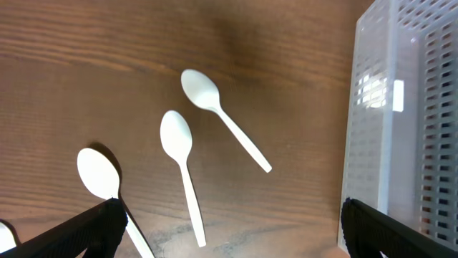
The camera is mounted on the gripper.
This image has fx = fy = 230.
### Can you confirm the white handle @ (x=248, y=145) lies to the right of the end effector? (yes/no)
yes

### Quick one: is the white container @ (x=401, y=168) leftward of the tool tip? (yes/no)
no

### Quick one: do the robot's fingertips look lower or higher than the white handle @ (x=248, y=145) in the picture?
The robot's fingertips are lower in the picture.

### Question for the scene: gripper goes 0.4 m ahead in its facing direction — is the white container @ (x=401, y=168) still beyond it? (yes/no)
no

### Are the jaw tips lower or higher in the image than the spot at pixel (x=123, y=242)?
The jaw tips are higher in the image.

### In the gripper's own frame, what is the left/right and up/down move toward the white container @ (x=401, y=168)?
The gripper should go 9.1 in to the right and 4.4 in down.

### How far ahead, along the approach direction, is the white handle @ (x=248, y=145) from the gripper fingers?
Roughly 7.4 in ahead of the tips.

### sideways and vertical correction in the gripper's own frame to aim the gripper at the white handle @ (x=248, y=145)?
To center the white handle @ (x=248, y=145) on the tool axis, the gripper moves 0.9 in to the right and 3.1 in down.

